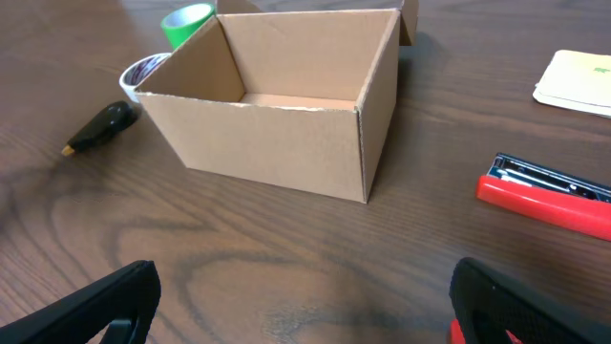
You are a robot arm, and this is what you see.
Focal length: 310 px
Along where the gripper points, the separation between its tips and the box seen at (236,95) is three hundred five millimetres.
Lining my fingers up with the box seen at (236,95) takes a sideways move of eighty-two millimetres to the left.
